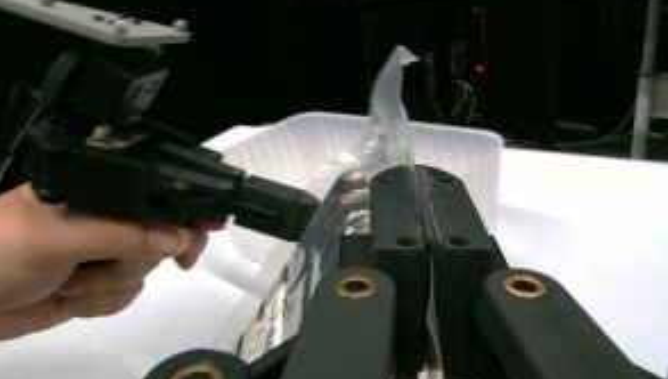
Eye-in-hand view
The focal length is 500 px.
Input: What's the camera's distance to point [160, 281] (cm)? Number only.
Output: 45.9
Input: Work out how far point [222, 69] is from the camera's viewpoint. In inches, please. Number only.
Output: 65.2
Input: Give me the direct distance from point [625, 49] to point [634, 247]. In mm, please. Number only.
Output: 1756
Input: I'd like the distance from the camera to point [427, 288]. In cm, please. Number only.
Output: 8.2
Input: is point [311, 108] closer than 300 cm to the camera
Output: yes
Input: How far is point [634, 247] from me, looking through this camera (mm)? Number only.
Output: 363
